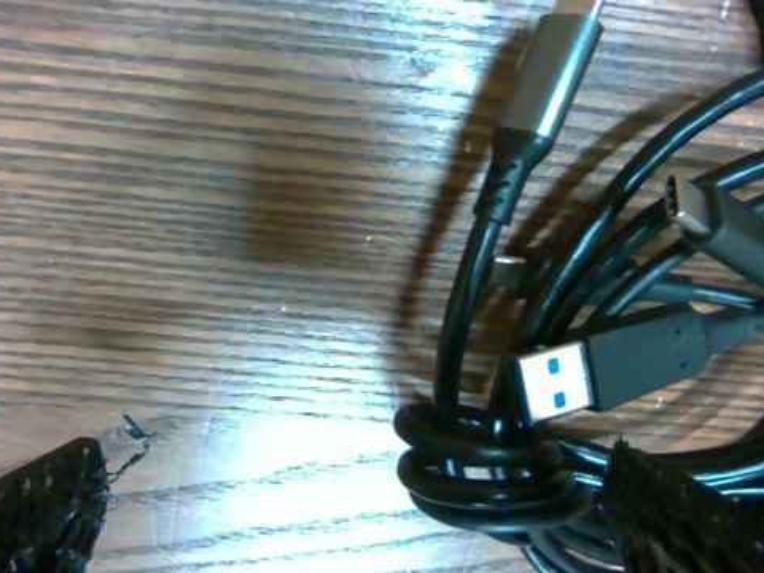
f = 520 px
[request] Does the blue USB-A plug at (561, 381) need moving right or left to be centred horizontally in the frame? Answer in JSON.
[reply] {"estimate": "left"}
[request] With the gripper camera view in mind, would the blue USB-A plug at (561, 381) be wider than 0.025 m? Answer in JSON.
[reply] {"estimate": false}
